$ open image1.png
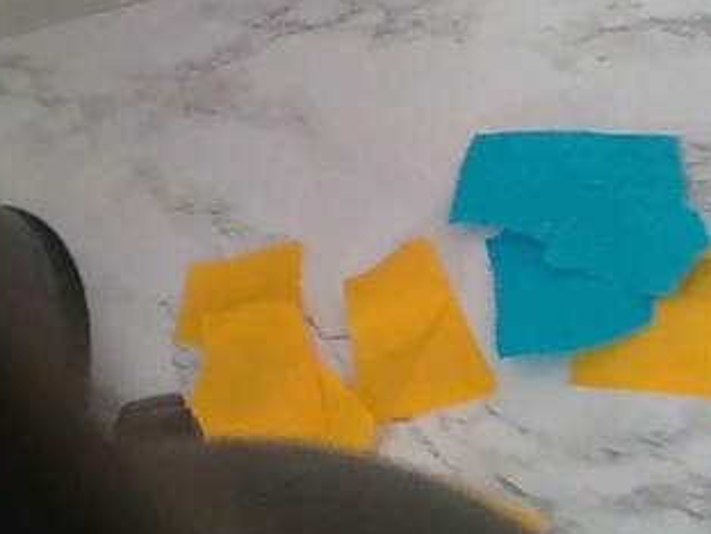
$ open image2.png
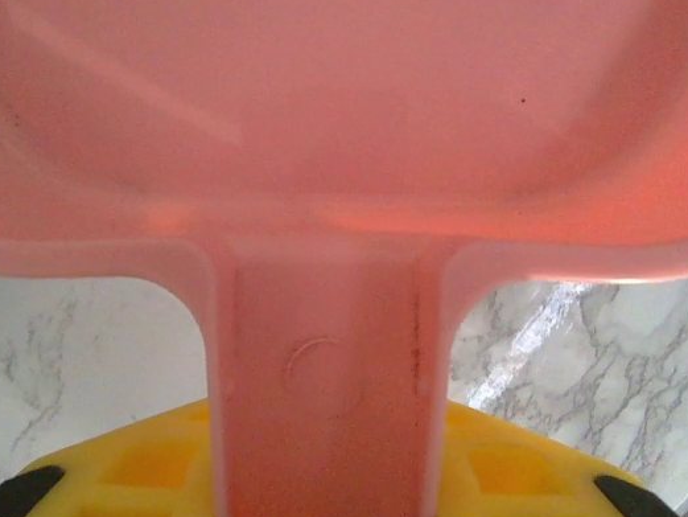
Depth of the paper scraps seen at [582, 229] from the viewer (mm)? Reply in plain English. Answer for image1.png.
Maybe 320 mm.
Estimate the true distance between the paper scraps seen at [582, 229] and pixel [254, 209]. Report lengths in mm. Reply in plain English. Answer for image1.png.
It comes to 144 mm.
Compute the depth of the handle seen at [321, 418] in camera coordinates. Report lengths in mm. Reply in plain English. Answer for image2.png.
The camera is 56 mm from the handle seen at [321, 418].
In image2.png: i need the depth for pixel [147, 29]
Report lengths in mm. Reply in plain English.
88 mm from the camera.
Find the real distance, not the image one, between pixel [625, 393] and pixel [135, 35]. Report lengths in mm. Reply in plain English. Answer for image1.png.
Somewhere around 328 mm.
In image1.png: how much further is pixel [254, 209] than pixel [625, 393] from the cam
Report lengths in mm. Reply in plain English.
That's about 100 mm.
